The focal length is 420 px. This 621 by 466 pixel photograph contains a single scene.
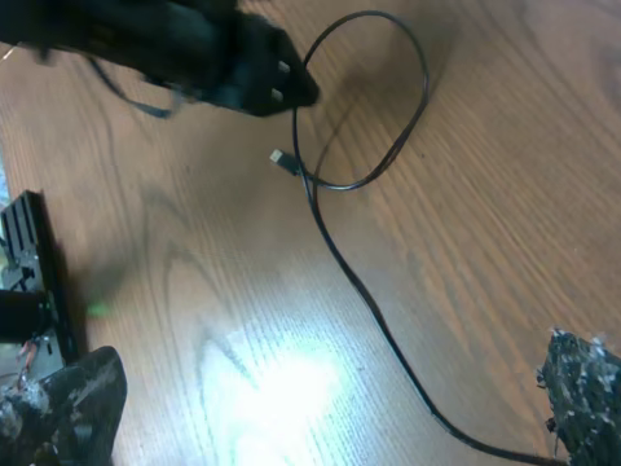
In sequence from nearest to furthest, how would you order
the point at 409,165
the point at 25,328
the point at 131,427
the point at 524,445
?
1. the point at 524,445
2. the point at 409,165
3. the point at 131,427
4. the point at 25,328

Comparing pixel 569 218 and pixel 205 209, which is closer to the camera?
pixel 569 218

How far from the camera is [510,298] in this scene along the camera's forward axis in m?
0.341

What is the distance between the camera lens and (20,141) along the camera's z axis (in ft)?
2.297

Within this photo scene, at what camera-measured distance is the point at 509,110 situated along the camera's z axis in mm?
380

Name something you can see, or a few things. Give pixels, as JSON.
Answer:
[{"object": "cable", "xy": [352, 280]}]

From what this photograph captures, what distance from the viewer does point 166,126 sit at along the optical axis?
22.18 inches

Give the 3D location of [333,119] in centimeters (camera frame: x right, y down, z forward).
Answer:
(2.5, -12.3, 45.7)

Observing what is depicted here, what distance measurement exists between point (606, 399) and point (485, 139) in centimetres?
34.9

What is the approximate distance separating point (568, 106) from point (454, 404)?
0.274 meters

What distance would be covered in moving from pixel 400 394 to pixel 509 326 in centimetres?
10.6

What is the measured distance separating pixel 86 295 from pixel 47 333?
0.196 ft

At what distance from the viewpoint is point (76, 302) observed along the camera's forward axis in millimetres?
548

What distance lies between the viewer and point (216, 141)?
0.519 m

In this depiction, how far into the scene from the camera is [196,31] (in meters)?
0.281

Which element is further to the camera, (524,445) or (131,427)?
(131,427)

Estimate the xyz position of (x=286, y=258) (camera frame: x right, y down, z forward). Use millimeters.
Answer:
(-24, 26, 436)

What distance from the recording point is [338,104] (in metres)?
0.460
